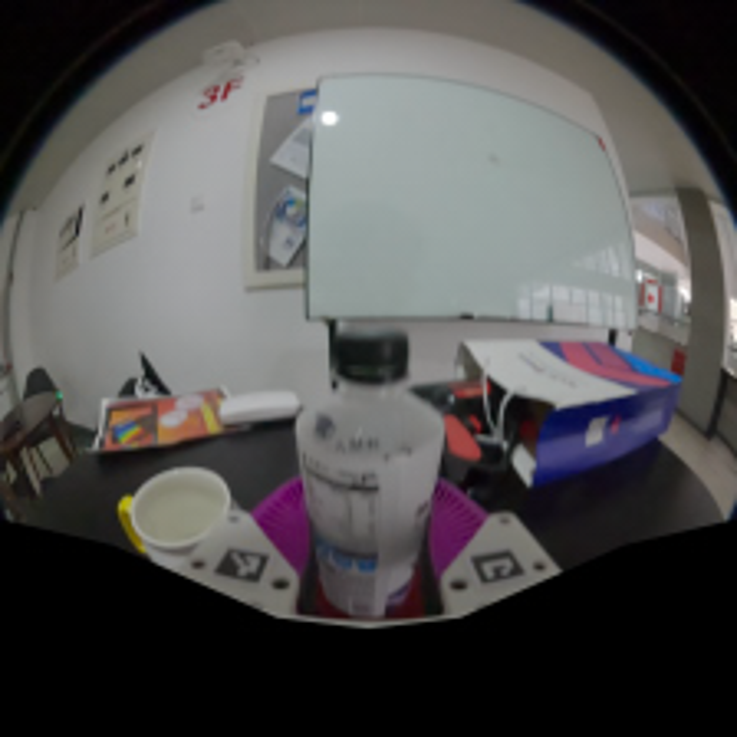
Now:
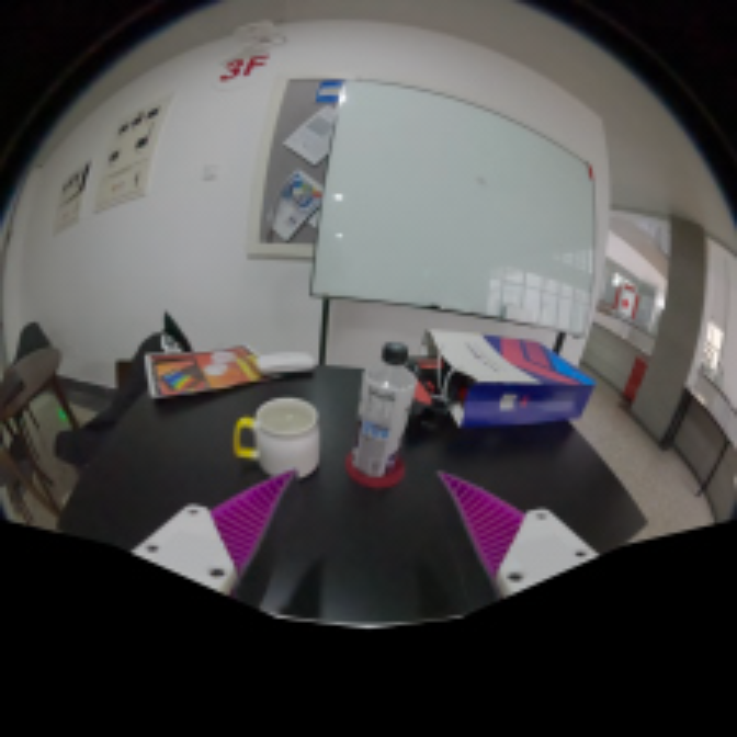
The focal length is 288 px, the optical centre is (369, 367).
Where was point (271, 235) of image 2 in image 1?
[268, 262]
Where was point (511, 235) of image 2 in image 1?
[542, 217]
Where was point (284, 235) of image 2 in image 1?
[282, 260]
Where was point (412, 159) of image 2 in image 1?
[409, 143]
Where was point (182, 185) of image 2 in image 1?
[171, 220]
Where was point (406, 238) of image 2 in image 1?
[417, 234]
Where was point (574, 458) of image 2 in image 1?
[676, 492]
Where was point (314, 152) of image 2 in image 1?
[303, 166]
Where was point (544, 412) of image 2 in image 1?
[636, 435]
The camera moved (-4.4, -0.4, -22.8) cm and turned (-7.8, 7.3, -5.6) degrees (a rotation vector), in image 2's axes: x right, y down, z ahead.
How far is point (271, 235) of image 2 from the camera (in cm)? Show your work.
In image 1: (268, 262)
Lens distortion: too large to triangulate
Depth ≈ 118.3 cm
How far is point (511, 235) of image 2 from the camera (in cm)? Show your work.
In image 1: (542, 217)
Lens distortion: too large to triangulate
Depth ≈ 88.8 cm
